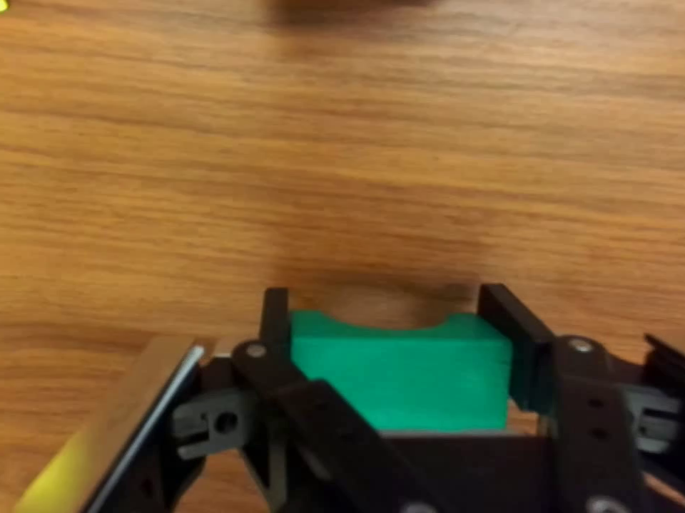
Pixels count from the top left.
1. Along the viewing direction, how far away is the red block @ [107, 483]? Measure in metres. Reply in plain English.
I'd need a view that shows the red block, and this one doesn't.
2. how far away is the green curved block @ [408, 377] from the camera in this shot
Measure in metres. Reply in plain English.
Roughly 0.141 meters.
